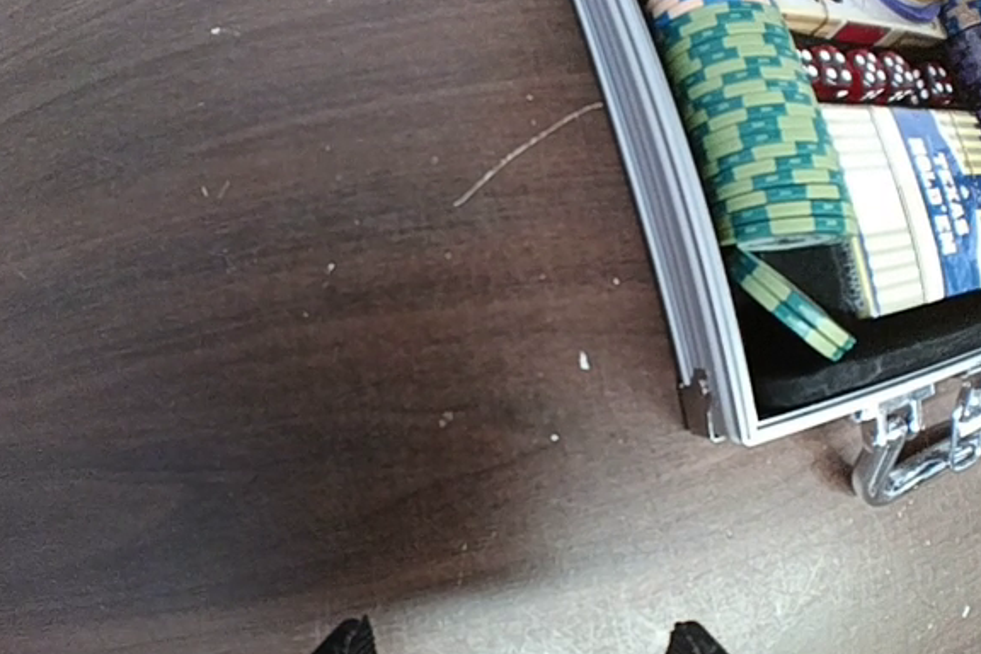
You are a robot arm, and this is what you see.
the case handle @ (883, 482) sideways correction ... Right by 11 cm.
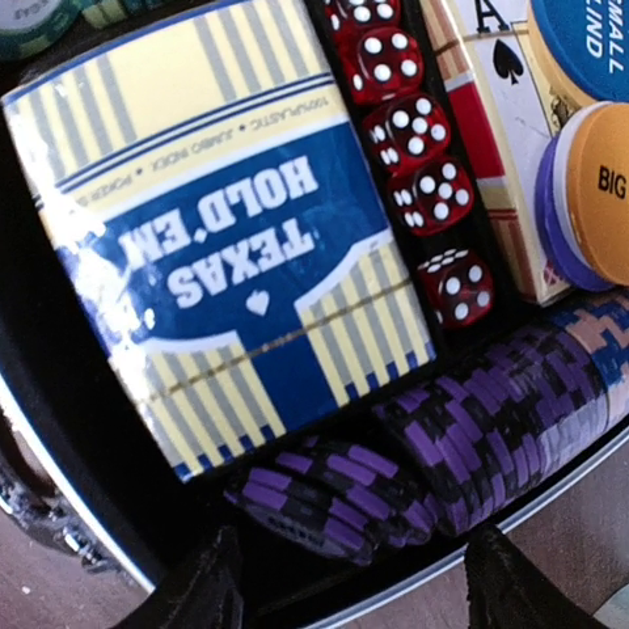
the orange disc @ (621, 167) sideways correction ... Right by 7 cm.
